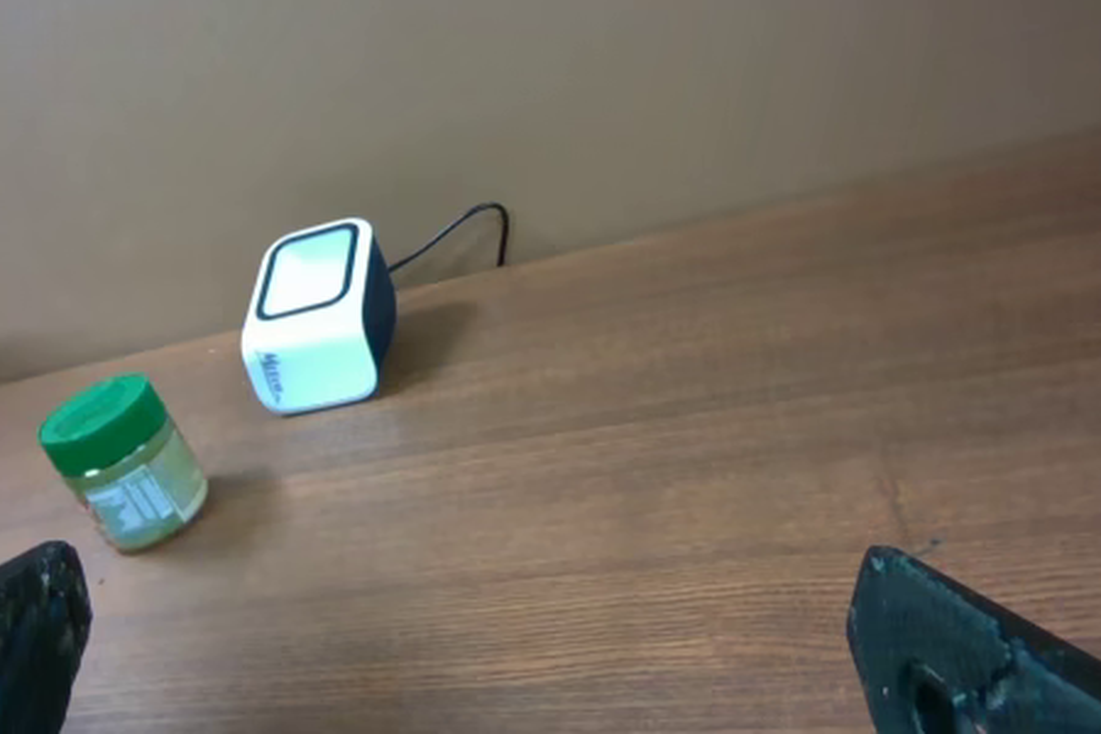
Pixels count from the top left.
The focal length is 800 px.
Which side of the white barcode scanner needs a block so the green-lidded jar can't slide sideways into it, right or left, from the camera's view?
Answer: Left
Explaining to a person looking back at the camera: is the white barcode scanner on their right or left relative to the green-lidded jar?
Answer: Left
Treated as a south-up map, would the white barcode scanner lie to the south of the green-lidded jar?
Answer: Yes
